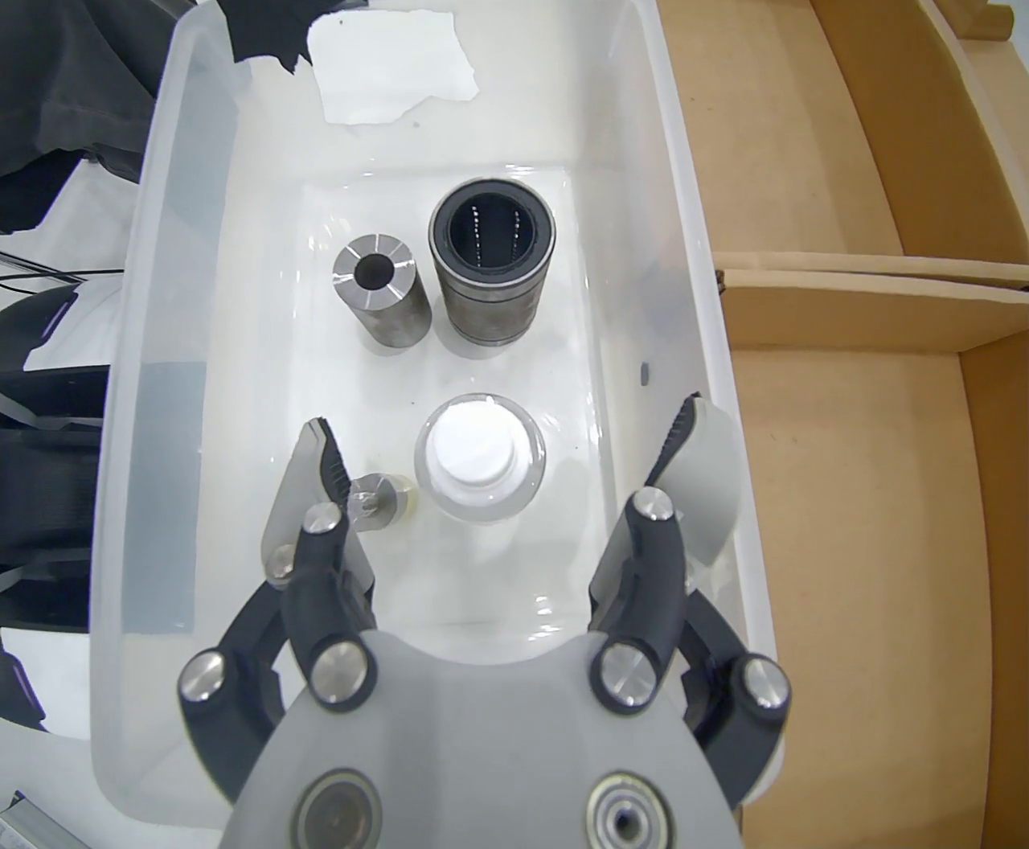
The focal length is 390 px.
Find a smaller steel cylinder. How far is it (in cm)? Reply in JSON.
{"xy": [376, 281], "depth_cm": 17.8}
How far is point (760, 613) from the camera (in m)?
0.104
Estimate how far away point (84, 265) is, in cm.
81.2
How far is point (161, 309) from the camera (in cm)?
12.7
